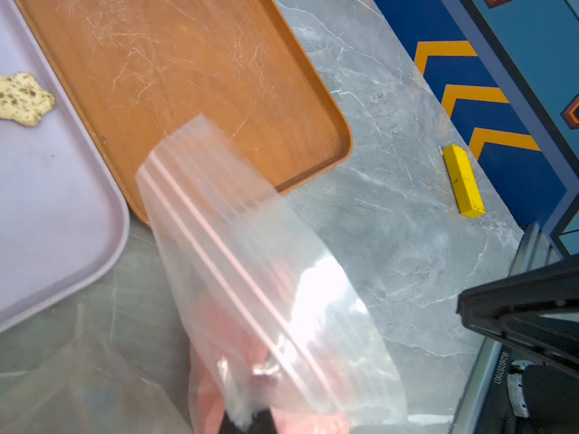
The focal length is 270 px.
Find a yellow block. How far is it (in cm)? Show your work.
Position in the image: (457, 160)
Edges: (452, 145), (474, 217)
Size in the image = sqrt((474 - 452)**2 + (217 - 145)**2) = 75 px
Physical size ~ 9.4 cm
Distance from the camera = focal length * physical size / size in the image = 270 * 9.4 / 75 = 33.8 cm
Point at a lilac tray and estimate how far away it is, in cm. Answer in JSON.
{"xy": [0, 247], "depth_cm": 13.2}
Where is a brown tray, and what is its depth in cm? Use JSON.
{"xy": [152, 63], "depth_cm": 20.2}
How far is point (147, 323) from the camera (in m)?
0.153
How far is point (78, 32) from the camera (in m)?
0.183
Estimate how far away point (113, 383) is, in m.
0.138
